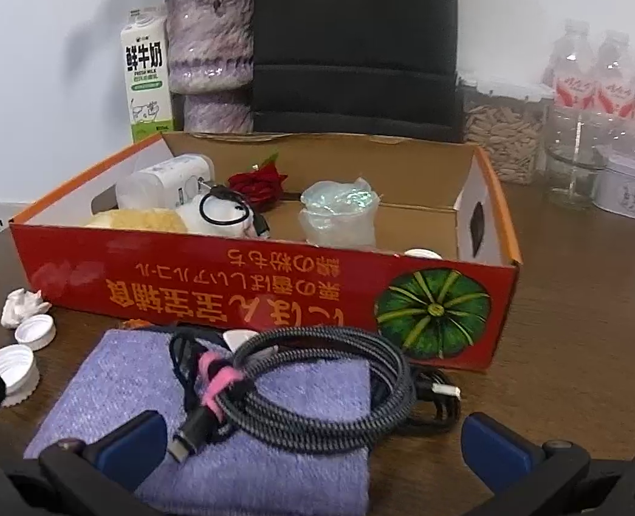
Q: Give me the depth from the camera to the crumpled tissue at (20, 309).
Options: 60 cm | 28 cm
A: 28 cm
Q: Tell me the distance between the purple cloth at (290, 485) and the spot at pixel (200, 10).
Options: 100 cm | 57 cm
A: 57 cm
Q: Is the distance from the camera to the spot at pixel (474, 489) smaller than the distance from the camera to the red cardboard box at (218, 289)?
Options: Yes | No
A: Yes
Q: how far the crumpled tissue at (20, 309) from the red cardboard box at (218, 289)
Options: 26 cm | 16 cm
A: 16 cm
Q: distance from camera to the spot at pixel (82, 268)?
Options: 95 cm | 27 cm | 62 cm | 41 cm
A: 27 cm
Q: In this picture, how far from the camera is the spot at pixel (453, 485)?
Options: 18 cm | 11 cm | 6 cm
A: 18 cm
